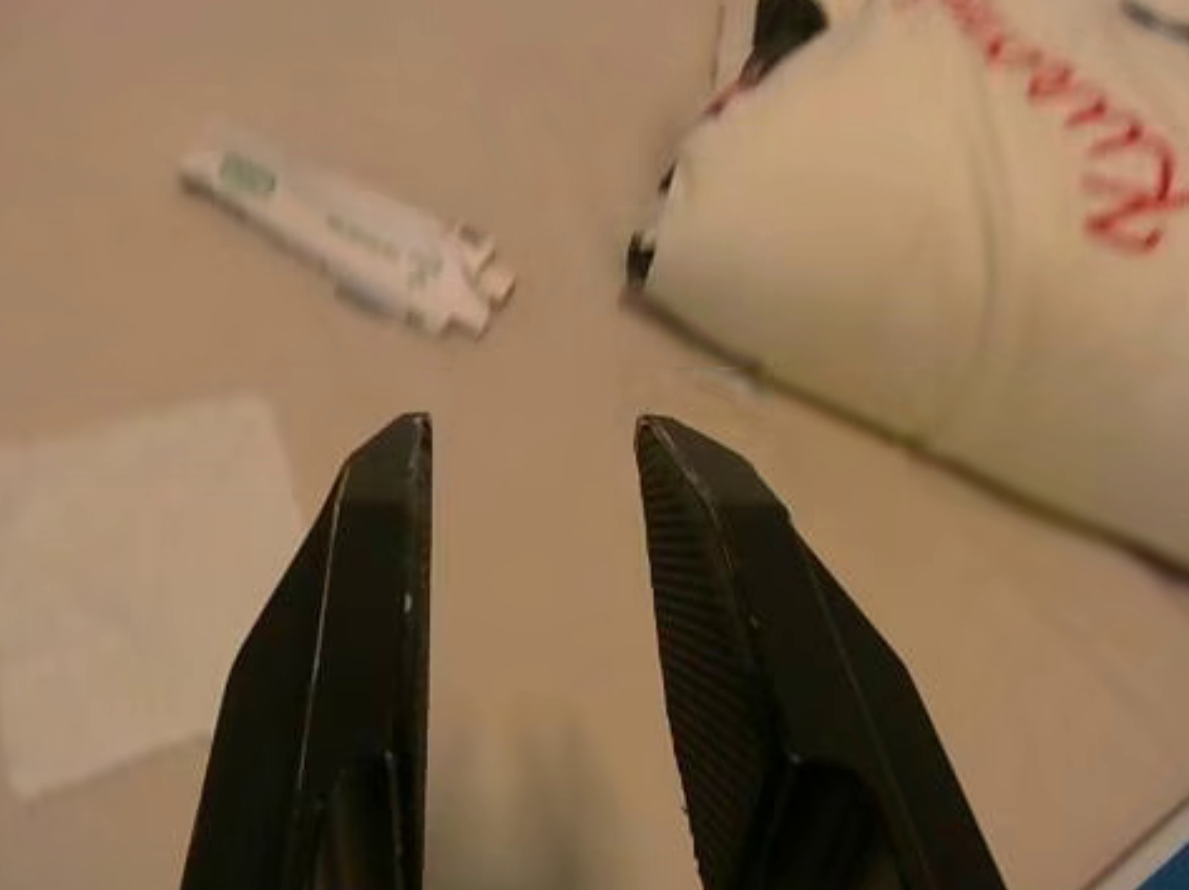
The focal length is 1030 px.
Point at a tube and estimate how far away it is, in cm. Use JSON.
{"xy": [348, 237], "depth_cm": 41.0}
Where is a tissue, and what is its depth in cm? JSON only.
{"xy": [142, 579], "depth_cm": 31.6}
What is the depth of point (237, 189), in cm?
42.0
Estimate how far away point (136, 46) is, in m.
0.505
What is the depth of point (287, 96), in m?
0.490
